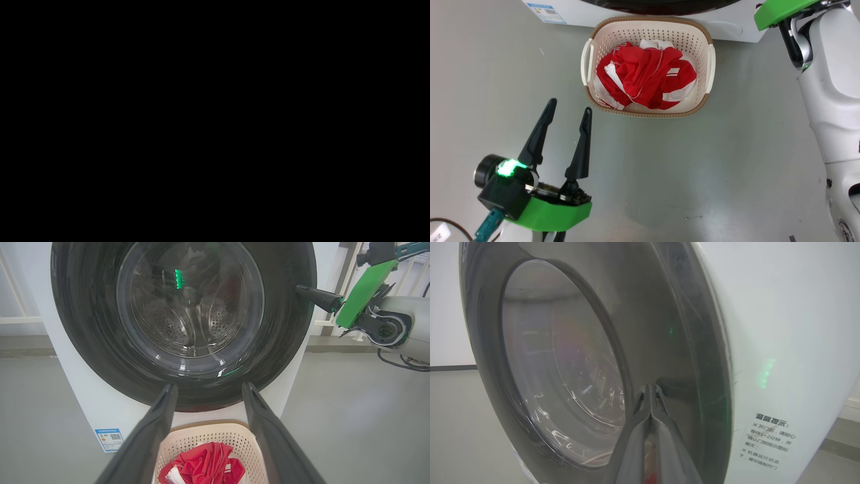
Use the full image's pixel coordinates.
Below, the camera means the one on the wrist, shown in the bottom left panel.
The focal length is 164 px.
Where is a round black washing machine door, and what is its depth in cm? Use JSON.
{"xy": [83, 319], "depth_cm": 29.9}
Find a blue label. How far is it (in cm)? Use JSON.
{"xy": [109, 438], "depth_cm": 50.6}
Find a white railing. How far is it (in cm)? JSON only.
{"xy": [323, 323], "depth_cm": 140.2}
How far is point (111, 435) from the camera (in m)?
0.500
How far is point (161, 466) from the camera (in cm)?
46.1
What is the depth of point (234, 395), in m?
0.429
